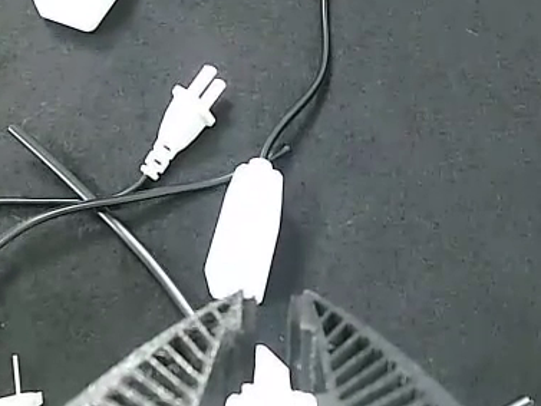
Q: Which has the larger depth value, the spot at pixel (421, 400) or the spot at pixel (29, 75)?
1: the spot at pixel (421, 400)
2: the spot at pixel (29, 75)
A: 2: the spot at pixel (29, 75)
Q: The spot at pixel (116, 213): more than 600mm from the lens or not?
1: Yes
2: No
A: 2: No
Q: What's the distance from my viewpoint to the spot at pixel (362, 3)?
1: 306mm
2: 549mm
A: 1: 306mm
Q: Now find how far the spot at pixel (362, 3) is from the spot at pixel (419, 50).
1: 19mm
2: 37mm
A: 2: 37mm
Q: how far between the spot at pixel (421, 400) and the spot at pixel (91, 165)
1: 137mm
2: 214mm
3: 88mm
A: 2: 214mm
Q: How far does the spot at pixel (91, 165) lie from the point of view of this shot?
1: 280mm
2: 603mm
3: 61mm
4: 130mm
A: 1: 280mm
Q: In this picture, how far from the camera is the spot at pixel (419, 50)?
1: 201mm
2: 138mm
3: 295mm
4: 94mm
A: 3: 295mm
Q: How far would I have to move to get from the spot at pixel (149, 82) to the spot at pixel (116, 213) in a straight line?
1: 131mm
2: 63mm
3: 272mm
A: 2: 63mm
